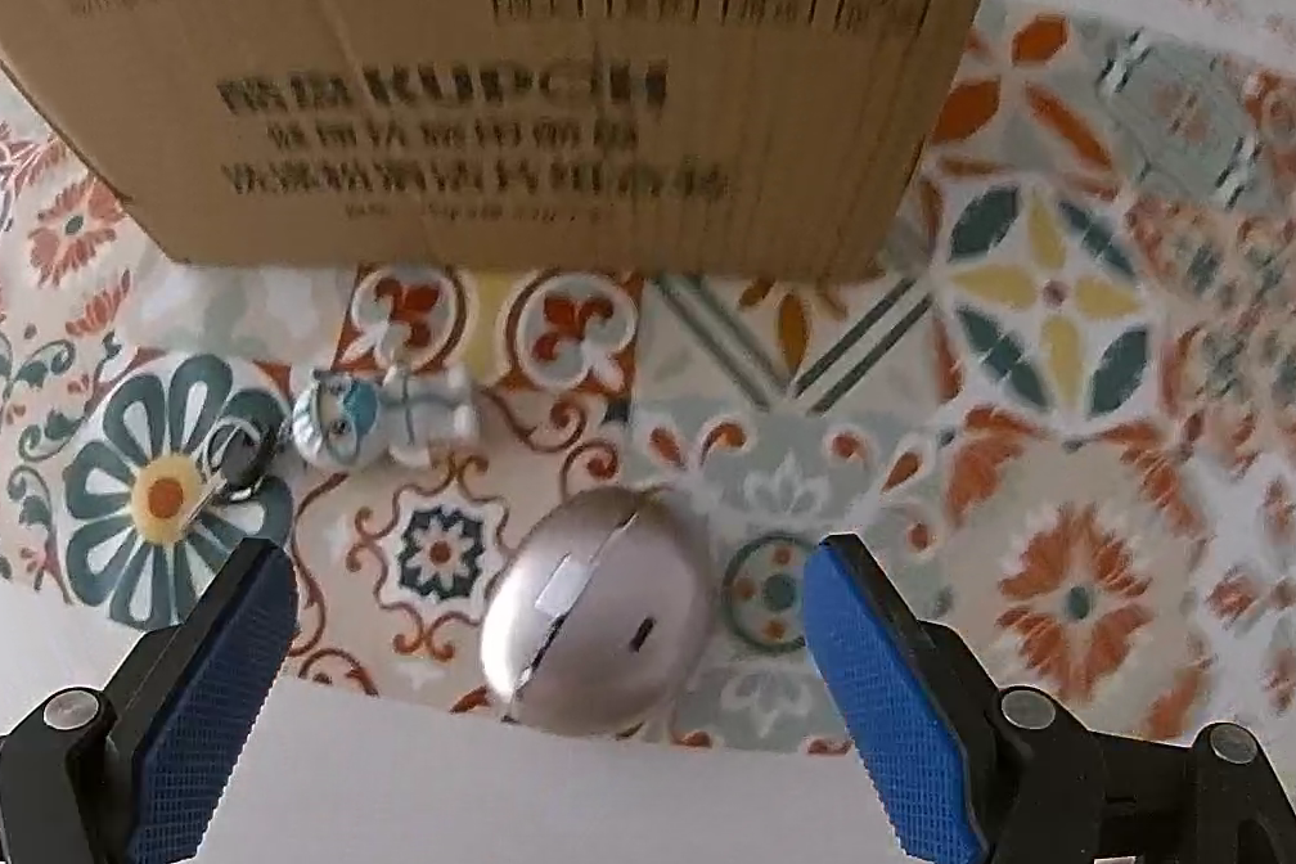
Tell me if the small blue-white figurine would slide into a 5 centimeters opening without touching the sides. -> Yes.
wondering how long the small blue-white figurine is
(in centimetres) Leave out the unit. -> 5.1
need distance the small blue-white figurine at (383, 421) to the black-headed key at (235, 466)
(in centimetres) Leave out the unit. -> 5.1
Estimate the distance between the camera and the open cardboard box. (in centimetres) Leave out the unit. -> 15.7
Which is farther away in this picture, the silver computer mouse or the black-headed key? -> black-headed key
